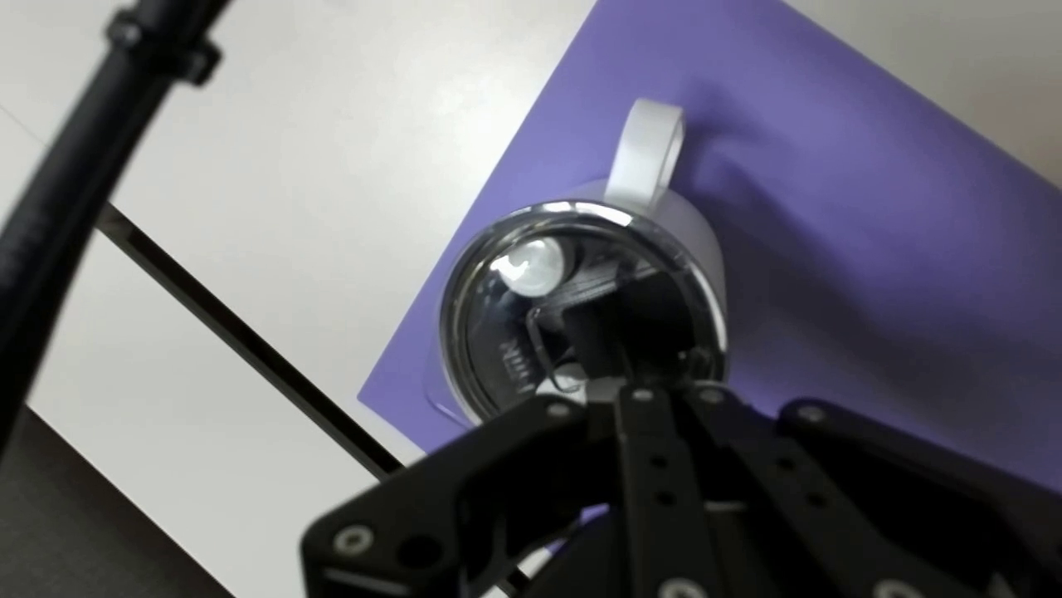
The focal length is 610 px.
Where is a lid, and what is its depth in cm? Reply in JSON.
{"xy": [581, 301], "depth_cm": 18.1}
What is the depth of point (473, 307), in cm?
18.7
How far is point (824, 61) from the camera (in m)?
0.225
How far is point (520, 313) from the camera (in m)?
0.189
